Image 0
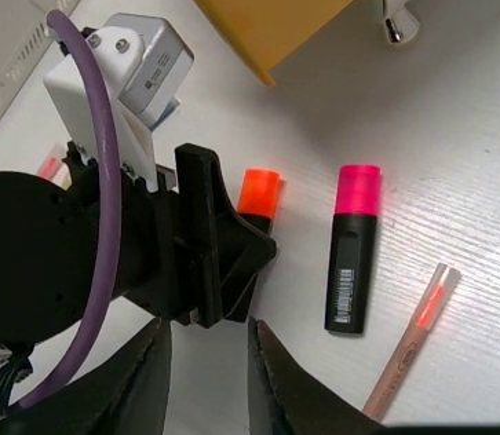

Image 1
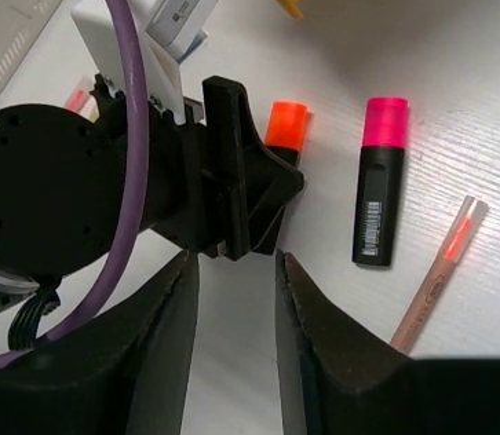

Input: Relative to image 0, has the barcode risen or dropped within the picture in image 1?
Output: Risen.
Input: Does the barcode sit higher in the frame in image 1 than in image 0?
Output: Yes.
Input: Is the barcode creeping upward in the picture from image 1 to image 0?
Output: No.
